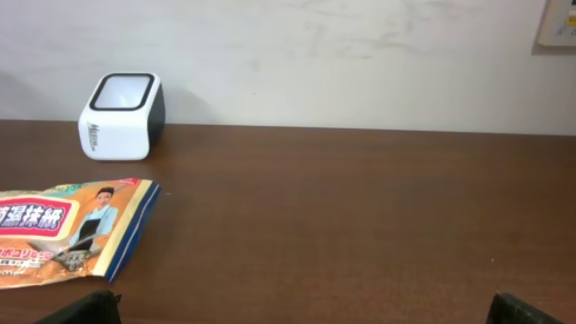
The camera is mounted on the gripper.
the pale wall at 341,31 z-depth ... 562 millimetres
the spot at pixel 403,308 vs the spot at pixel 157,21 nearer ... the spot at pixel 403,308
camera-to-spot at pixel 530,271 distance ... 337 millimetres
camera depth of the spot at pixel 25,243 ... 332 millimetres
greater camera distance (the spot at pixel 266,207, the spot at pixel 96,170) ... the spot at pixel 96,170
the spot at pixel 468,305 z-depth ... 303 millimetres
